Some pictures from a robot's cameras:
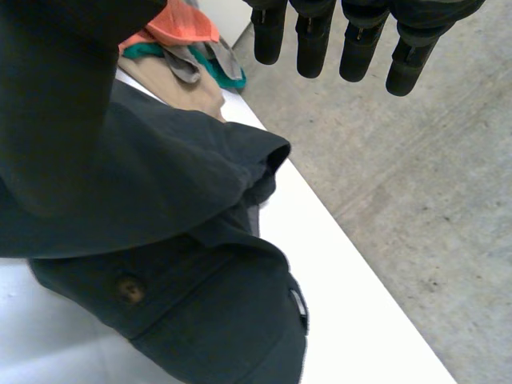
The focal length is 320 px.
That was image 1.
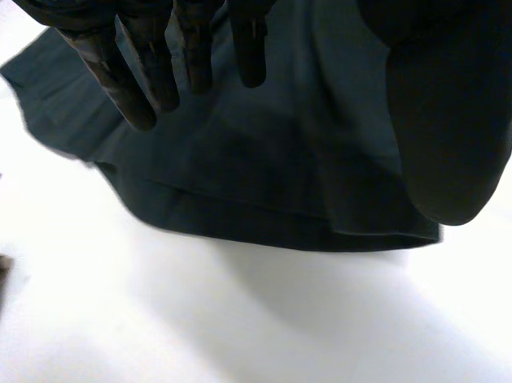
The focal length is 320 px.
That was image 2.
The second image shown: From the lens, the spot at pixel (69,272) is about 25 cm away.
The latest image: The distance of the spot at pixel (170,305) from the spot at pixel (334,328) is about 11 cm.
